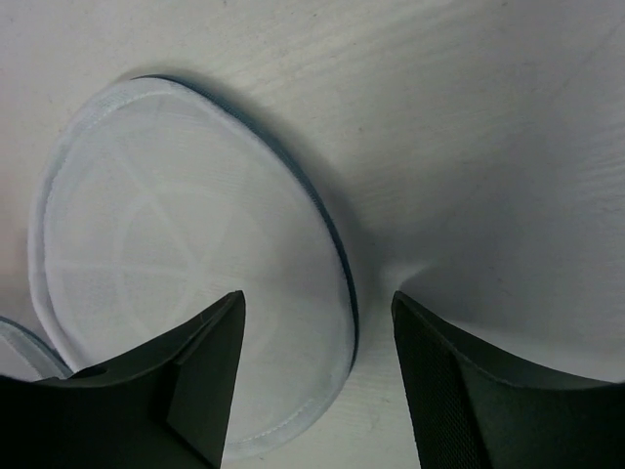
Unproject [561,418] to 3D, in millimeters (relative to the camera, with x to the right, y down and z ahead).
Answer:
(30, 22, 47)

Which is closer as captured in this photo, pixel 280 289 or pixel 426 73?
pixel 426 73

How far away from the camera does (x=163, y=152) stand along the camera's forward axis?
6.66 inches

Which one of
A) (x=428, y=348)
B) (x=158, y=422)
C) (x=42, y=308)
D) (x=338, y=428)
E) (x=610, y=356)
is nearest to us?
(x=158, y=422)

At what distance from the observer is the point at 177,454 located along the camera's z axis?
7.8cm

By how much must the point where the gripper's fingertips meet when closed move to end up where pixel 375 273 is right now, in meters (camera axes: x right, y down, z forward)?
(0.023, -0.005, 0.002)

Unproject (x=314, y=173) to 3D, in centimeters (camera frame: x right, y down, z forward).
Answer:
(-0.2, -2.5, 14.2)

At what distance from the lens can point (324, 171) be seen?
0.140 meters

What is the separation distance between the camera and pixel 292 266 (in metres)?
0.169

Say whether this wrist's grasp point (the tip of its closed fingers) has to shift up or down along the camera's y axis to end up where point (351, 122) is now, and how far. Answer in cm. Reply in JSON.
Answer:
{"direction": "up", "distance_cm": 5.7}

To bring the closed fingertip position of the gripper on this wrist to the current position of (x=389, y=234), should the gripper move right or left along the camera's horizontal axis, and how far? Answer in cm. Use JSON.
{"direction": "right", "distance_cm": 2.7}

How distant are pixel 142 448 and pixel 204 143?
4.76 inches

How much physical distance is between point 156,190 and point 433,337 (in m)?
0.144

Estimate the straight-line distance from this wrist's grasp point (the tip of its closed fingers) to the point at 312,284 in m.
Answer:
0.020

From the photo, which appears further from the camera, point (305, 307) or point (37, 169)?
point (37, 169)

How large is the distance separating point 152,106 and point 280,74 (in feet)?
0.210

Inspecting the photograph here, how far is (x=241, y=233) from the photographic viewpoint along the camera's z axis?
0.172 m

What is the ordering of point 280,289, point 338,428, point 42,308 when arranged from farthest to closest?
point 42,308
point 338,428
point 280,289

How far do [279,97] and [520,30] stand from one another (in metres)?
0.075

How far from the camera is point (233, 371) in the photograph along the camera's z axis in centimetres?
12.5

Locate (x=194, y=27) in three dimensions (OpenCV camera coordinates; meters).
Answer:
(-0.045, -0.076, 0.135)

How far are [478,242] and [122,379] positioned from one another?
109mm

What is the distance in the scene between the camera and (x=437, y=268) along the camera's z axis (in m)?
0.139

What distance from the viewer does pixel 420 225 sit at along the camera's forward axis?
0.134 meters

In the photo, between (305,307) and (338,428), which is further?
(338,428)

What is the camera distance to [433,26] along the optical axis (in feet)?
0.342

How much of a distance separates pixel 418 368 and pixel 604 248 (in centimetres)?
6.6
